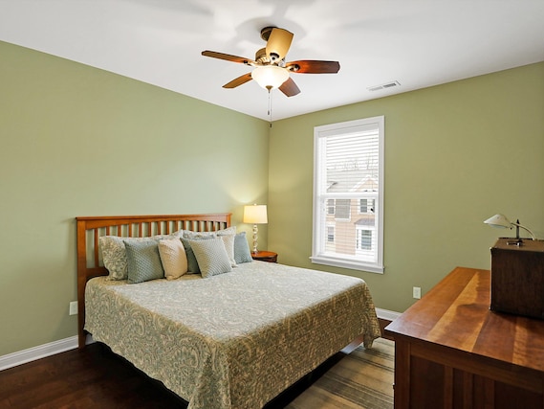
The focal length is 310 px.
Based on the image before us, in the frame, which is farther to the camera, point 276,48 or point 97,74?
point 97,74

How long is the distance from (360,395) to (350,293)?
0.74m

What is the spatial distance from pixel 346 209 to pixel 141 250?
8.53 ft

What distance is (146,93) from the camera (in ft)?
10.8

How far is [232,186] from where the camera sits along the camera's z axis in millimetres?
4308

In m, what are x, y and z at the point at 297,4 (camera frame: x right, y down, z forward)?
(0.16, -1.29, 1.98)

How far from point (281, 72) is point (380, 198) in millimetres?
2177

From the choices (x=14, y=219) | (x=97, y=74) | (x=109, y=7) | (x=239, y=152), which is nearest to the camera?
(x=109, y=7)

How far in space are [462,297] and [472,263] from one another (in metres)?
1.75

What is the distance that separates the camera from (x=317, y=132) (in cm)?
429

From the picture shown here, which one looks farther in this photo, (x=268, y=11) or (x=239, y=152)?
(x=239, y=152)

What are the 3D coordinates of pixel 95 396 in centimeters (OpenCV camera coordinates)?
(-123, 133, 207)

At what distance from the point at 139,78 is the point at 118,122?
1.70ft

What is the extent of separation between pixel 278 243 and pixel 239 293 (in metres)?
2.29

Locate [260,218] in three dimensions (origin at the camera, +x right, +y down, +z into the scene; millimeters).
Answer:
(-161, 197, 4169)

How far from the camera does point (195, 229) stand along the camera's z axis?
380cm

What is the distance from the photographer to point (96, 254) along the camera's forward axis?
114 inches

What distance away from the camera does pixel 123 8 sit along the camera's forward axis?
6.56 ft

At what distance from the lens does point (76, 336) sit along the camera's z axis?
2.78m

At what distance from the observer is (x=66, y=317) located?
273 centimetres

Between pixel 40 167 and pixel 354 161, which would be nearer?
pixel 40 167

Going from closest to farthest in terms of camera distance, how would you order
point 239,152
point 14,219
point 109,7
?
point 109,7 < point 14,219 < point 239,152

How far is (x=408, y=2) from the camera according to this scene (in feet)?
6.56
